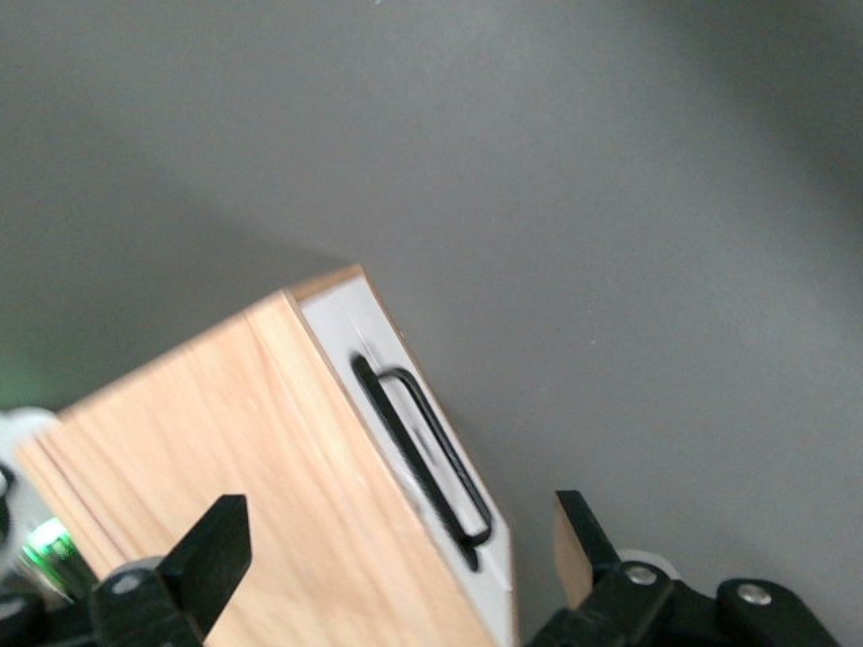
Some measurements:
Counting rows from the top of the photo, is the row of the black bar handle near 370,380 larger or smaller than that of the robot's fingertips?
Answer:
smaller
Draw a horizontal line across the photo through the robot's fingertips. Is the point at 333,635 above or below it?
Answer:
below
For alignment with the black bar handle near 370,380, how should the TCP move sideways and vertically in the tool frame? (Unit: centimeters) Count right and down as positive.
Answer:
(-3.9, -0.3)
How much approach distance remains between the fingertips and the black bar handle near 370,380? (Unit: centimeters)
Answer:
23.1
